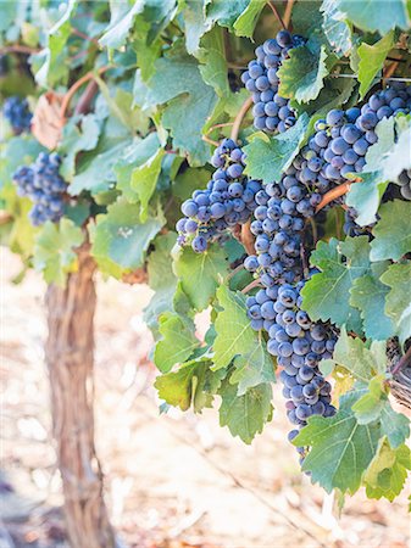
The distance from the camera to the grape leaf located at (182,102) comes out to 41 inches.
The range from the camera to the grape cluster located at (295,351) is 34 inches.
